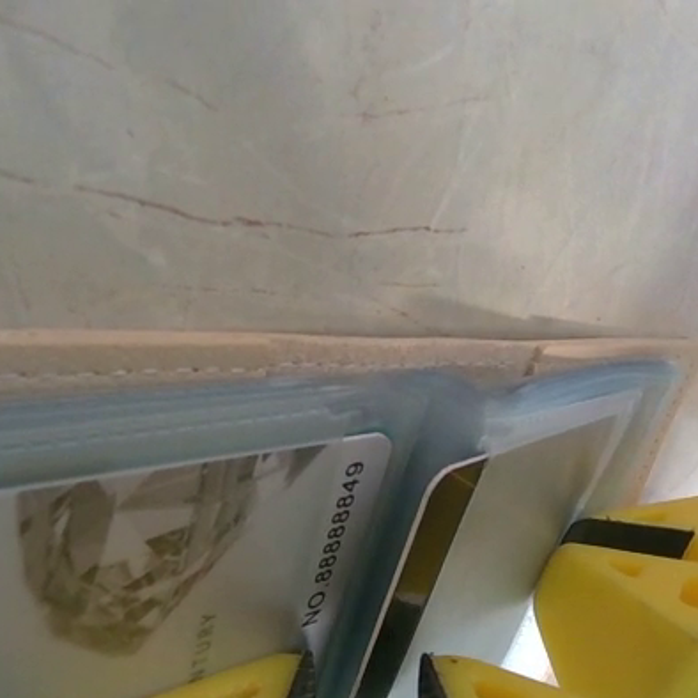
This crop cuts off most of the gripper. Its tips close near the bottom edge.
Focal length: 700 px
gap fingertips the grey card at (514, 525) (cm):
3.6
